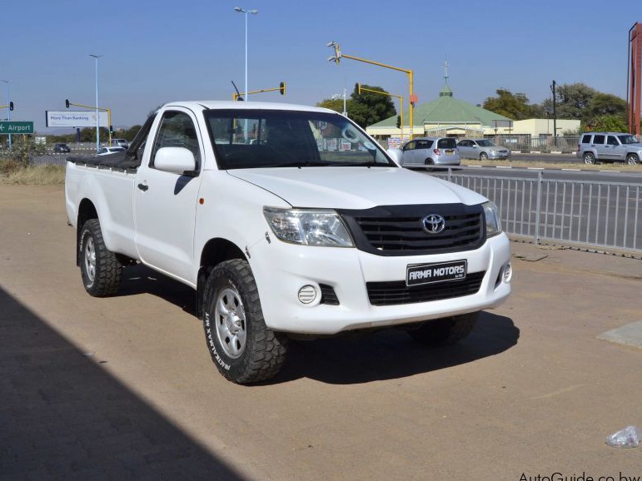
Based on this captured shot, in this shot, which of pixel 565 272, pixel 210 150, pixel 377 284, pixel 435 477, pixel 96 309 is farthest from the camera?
pixel 565 272

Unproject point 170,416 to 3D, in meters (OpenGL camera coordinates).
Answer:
(-0.91, -1.07, -4.74)

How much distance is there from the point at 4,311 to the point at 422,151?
110ft

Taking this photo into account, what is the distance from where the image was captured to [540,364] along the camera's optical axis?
19.1ft

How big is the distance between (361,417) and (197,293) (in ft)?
5.81

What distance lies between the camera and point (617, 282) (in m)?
8.99

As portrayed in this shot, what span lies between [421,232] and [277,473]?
73.5 inches

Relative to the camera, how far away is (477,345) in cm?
640

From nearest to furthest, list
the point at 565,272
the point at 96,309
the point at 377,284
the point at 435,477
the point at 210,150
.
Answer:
the point at 435,477
the point at 377,284
the point at 210,150
the point at 96,309
the point at 565,272

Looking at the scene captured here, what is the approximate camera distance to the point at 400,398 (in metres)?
5.09

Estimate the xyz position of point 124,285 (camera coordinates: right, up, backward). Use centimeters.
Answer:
(-220, -51, -876)

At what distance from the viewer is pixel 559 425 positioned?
4.60 metres

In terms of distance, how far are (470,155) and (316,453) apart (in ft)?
154

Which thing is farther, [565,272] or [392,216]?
[565,272]

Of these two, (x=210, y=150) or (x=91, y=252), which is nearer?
(x=210, y=150)

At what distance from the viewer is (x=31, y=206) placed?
743 inches

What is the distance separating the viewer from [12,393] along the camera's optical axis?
5165 mm

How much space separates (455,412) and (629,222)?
7.53 meters

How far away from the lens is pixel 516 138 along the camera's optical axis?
7535 centimetres

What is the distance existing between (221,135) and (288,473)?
3023mm

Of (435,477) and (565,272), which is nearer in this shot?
(435,477)

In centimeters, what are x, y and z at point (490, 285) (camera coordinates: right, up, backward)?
(118, -32, -548)

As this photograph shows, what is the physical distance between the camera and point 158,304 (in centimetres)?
782
